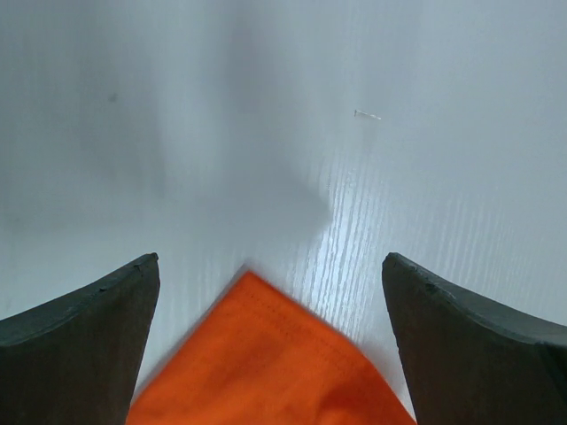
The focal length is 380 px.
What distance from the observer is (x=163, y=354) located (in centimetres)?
18.5

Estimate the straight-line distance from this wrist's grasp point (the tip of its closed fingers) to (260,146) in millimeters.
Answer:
53

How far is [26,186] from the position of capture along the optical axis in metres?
0.155

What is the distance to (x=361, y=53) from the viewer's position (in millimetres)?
168

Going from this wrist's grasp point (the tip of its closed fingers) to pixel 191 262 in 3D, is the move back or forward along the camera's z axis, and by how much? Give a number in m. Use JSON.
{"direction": "forward", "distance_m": 0.027}

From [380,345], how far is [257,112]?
0.455 ft

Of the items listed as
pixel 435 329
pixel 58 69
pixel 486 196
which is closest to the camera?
pixel 435 329

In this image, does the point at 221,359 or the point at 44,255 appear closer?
the point at 44,255

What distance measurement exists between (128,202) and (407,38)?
0.469ft

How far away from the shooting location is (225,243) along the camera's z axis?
0.582 ft

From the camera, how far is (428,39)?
6.79 inches

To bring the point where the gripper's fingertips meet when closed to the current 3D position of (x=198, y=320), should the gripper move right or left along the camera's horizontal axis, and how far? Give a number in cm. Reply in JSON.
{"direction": "left", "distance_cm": 3.6}

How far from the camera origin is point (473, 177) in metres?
0.194

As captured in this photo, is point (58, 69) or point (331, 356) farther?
point (331, 356)

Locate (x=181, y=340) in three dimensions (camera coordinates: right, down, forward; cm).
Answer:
(-5.0, 6.3, 18.5)

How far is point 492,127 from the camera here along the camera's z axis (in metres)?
0.189

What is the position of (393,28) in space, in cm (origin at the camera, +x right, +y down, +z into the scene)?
(4.8, -8.1, 16.8)

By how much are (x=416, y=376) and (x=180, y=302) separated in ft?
0.363

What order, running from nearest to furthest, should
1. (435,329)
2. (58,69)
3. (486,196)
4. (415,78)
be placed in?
(435,329) → (58,69) → (415,78) → (486,196)

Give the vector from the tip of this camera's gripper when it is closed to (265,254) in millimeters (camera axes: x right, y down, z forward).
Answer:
(-3, 1, 33)

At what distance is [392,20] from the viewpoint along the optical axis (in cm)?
16.7

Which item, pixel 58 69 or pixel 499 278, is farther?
pixel 499 278

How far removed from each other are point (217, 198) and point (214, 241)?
20mm

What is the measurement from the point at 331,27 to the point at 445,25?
53 mm

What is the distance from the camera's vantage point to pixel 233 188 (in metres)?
0.172

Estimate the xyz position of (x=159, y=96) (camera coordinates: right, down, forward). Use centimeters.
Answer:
(-5.2, -4.8, 15.7)

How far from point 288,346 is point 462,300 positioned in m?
0.118
